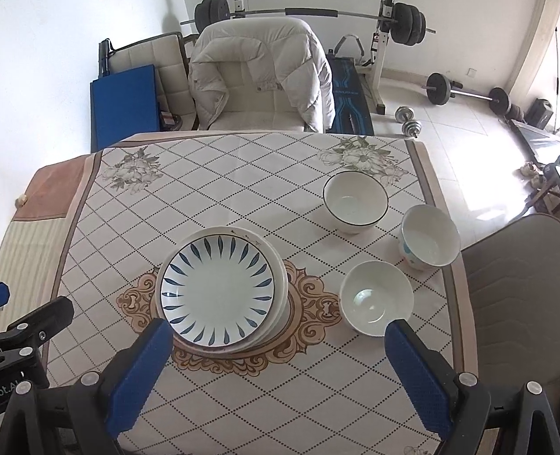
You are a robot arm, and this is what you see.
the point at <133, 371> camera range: 7.3cm
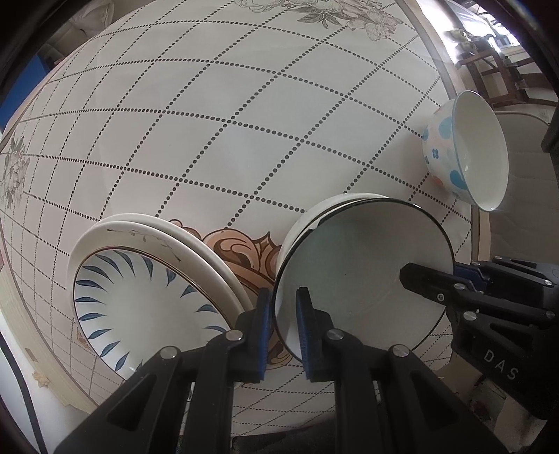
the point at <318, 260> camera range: 13.8cm
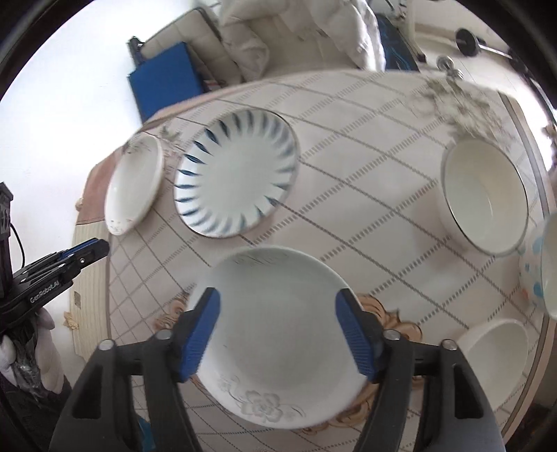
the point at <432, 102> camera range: 19.5cm
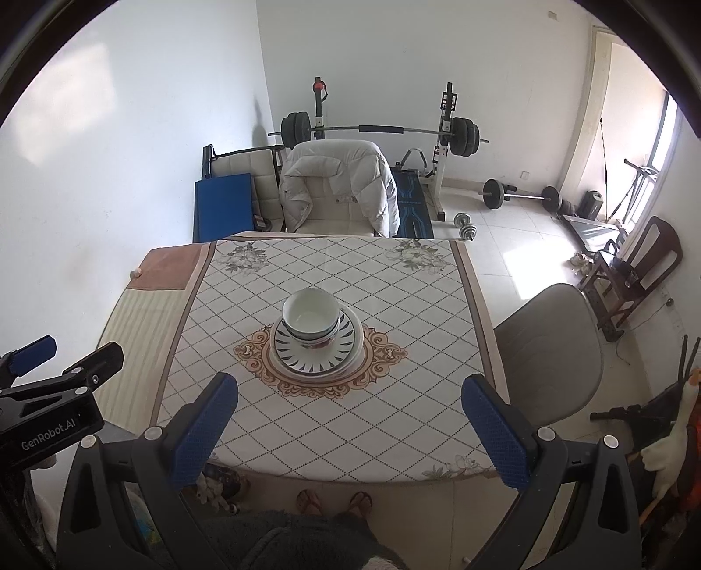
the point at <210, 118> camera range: 113.9cm
